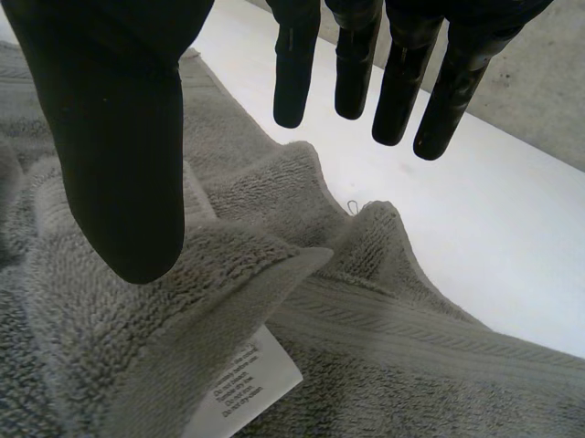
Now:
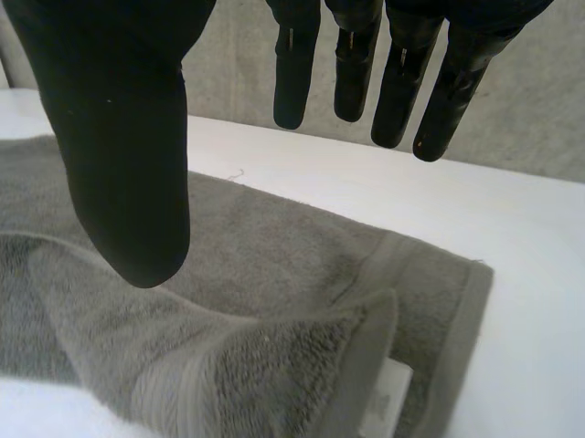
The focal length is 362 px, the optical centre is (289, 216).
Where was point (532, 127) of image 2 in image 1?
out of view
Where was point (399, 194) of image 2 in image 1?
[539, 190]
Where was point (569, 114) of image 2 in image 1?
out of view
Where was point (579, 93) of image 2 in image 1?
out of view
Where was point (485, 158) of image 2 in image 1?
out of view
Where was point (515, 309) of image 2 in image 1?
out of view
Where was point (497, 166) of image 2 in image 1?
out of view
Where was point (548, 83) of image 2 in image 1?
out of view
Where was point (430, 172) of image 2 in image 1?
[570, 181]
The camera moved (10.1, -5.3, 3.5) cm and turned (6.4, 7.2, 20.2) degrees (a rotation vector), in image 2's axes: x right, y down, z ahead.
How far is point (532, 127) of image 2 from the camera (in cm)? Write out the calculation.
In image 1: out of view, so can't triangulate
Depth ≈ 54.7 cm
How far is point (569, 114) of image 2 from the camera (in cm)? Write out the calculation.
In image 1: out of view, so can't triangulate
Depth ≈ 52.5 cm
